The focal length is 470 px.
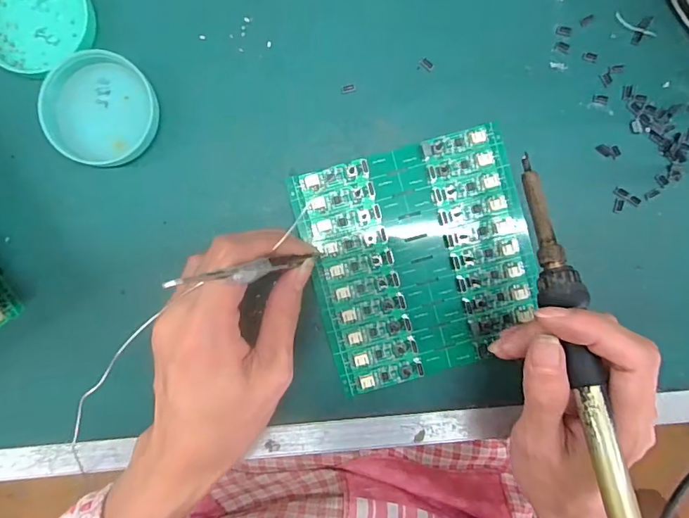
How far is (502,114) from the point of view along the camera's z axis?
0.292 meters

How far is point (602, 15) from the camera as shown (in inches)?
11.40

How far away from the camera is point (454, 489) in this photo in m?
0.408

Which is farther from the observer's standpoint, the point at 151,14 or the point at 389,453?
the point at 389,453

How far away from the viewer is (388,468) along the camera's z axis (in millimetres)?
401

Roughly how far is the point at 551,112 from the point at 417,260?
12.4cm

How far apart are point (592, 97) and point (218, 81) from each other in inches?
9.09

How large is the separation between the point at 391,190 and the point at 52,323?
22.3 centimetres

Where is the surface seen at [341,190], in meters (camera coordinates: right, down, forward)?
(-0.002, -0.042, 0.289)

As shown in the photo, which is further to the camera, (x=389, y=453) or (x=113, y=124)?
(x=389, y=453)

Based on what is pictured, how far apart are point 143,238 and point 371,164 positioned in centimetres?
14.6

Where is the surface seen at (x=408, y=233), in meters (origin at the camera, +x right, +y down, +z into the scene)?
(0.040, -0.016, 0.289)

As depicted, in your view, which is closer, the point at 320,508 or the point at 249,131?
the point at 249,131

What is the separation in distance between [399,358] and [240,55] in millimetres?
210

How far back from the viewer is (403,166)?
29.0 centimetres

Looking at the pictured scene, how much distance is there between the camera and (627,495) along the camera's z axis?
0.656 ft

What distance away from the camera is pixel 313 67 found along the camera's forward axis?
0.289 meters

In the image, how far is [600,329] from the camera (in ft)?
0.674

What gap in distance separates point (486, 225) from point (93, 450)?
27.8cm

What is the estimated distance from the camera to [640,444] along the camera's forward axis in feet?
0.703

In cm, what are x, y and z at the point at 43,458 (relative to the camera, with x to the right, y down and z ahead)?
(-18.4, 12.2, 28.8)
